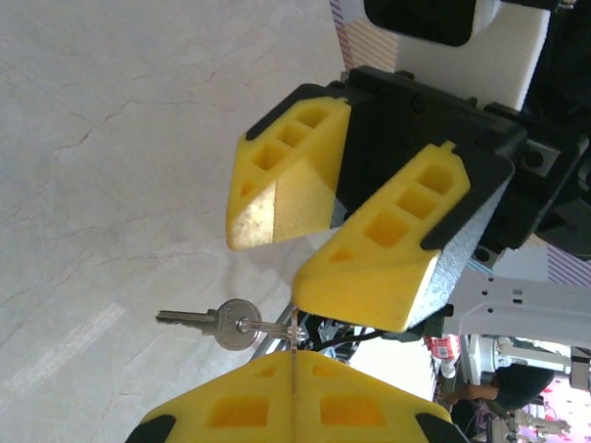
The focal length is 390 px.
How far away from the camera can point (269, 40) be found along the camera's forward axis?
0.420 metres

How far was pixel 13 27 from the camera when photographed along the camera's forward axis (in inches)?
8.20

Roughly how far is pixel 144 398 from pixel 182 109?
0.220m

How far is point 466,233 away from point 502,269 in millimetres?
604

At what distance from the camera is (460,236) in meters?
0.102

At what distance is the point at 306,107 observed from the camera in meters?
0.140

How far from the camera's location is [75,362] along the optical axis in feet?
0.742

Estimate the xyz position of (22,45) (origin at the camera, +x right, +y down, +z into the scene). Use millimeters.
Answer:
(-152, -98, 211)

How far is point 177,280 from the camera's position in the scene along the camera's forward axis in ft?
0.968

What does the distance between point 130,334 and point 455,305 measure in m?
0.307

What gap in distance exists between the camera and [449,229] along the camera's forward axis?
0.100m

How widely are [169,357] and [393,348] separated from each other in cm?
53.6

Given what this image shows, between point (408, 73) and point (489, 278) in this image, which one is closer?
point (408, 73)

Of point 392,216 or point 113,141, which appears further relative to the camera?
point 113,141

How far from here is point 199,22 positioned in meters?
0.329

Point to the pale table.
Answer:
[102, 138]

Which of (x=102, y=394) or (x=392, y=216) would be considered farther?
(x=102, y=394)

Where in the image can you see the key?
(219, 323)

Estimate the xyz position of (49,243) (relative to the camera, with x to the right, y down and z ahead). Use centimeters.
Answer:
(-14.2, 1.2, 21.8)
